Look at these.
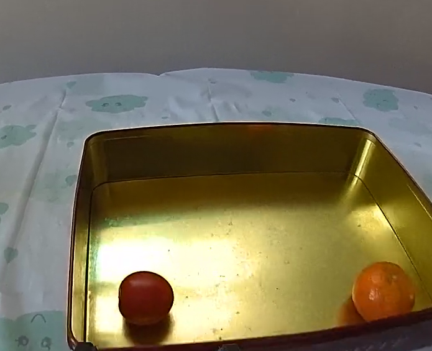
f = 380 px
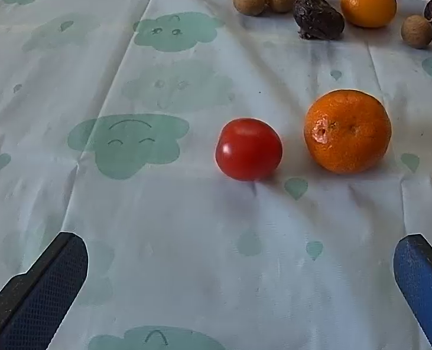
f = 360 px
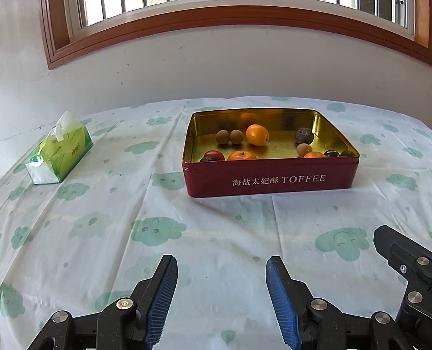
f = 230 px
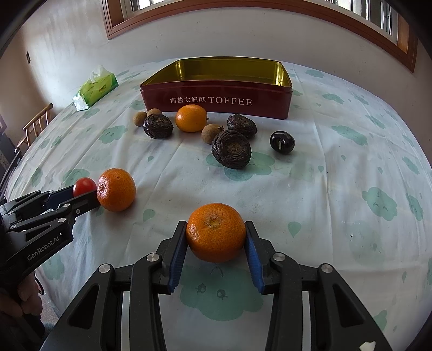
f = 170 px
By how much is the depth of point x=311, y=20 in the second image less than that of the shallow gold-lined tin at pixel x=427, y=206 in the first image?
3.5 centimetres
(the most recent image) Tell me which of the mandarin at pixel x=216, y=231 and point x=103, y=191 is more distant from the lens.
point x=103, y=191
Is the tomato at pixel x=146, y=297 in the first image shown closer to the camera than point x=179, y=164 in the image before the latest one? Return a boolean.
true
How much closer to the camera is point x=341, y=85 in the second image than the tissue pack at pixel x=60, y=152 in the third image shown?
14.6 centimetres
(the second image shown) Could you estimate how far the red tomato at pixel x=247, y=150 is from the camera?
16.2 centimetres
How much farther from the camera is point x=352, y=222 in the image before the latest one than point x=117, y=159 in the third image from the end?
4.0 centimetres
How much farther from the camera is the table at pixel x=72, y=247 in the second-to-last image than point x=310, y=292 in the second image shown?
8.1 centimetres
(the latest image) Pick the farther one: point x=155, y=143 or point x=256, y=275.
point x=155, y=143
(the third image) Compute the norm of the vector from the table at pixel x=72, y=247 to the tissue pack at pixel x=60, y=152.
21.7 centimetres
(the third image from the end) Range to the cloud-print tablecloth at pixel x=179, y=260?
16.3 centimetres
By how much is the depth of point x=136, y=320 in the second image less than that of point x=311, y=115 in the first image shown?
28.2 centimetres
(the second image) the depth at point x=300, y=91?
20.7 centimetres
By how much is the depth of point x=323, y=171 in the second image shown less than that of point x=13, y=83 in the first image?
27.3 centimetres
